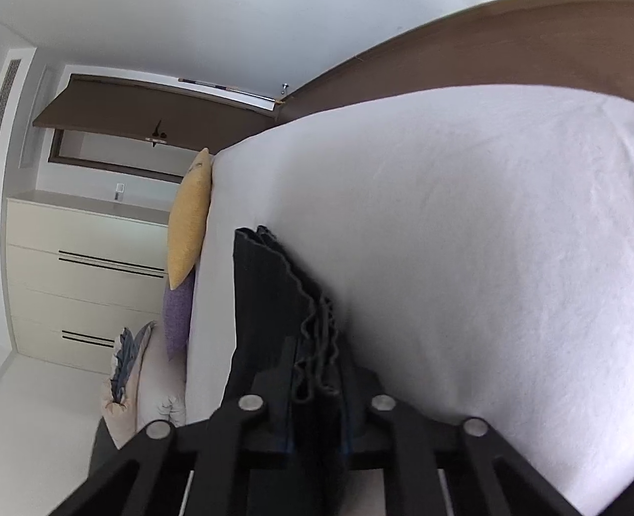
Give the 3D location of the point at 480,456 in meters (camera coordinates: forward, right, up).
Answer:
(0.055, 0.039, -0.047)

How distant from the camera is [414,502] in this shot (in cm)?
4.3

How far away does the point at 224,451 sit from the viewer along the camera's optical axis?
0.188ft

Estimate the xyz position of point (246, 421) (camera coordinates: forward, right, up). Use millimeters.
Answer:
(69, -18, -41)

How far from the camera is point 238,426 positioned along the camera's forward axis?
0.066 m

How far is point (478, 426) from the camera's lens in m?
0.065

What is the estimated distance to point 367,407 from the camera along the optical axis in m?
0.076

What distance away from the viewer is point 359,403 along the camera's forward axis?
7.9cm

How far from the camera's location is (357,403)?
0.079m

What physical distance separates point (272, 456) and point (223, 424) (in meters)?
0.014

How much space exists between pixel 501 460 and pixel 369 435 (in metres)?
0.036

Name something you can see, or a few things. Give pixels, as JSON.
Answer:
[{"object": "purple cushion", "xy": [177, 319]}, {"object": "pants", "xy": [278, 299]}]

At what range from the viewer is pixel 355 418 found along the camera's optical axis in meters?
0.074

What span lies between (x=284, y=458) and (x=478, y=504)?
48 mm
